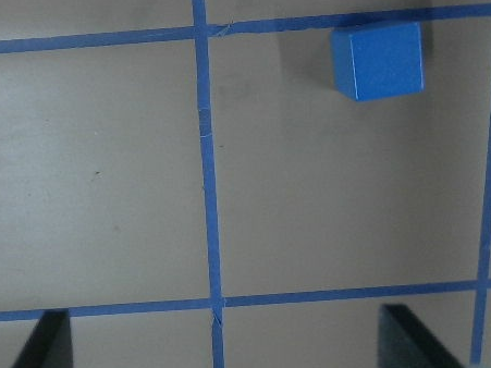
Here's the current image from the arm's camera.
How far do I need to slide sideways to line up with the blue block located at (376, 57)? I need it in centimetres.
right by 12.0 centimetres
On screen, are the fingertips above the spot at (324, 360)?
yes
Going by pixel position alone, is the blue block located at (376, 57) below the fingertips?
no
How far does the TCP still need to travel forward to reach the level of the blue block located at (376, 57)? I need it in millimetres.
200 millimetres
